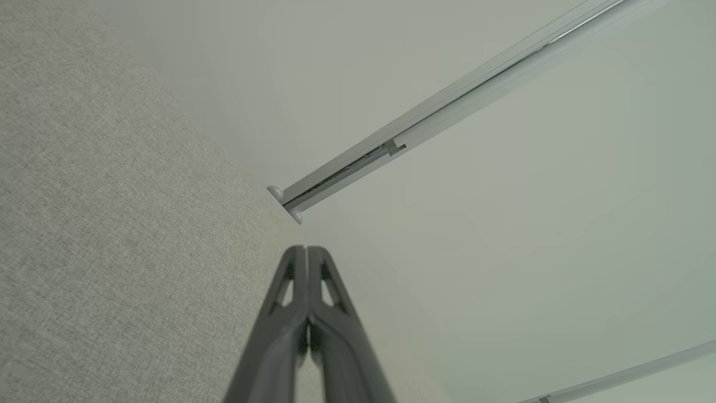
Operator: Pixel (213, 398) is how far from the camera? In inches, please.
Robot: 7.6 inches.
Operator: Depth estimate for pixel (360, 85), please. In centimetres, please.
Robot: 68.5 centimetres.
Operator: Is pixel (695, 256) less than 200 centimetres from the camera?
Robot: Yes.
